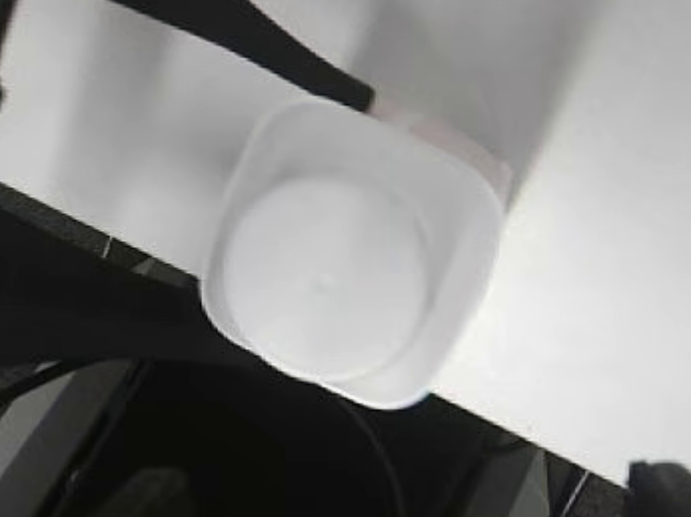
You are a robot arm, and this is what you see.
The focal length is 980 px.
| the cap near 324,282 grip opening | 6.0 cm |
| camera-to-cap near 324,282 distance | 18.5 cm |
